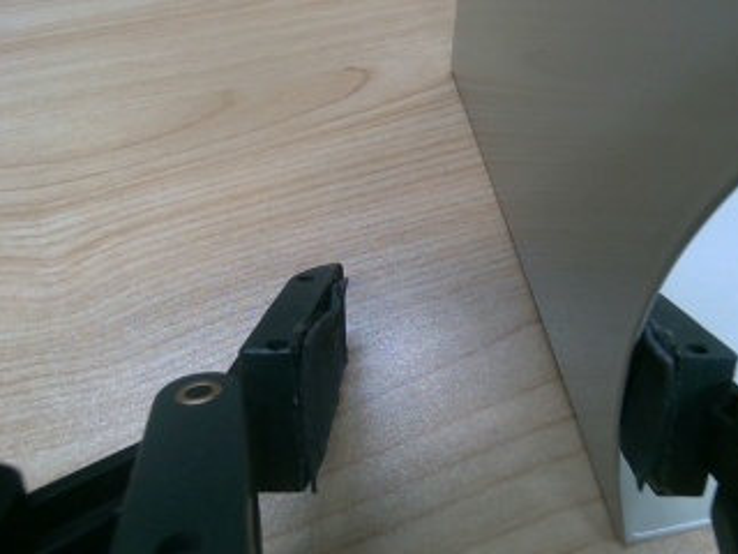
Q: distance between the point at x=26, y=418 and the point at x=125, y=162 in meters?
Answer: 0.070 m
Distance of the point at x=148, y=368 from camera < 0.05 m? Reply YES or NO.
Answer: NO
What depth would a depth sensor at the camera report for the point at x=282, y=68 in meters?
Answer: 0.161 m
Could you check if the point at x=26, y=418 is closer to the camera than 0.08 m? Reply YES or NO.
Answer: NO
Checking: how far is the point at x=593, y=213 from my camera right now in meters?
Answer: 0.069 m
If you stretched a string from the point at x=148, y=368 straight to the point at x=508, y=91, how long would it be in meters?
Answer: 0.095 m
From this vantage point, how far off is the point at x=14, y=132 in meters?
Answer: 0.150 m
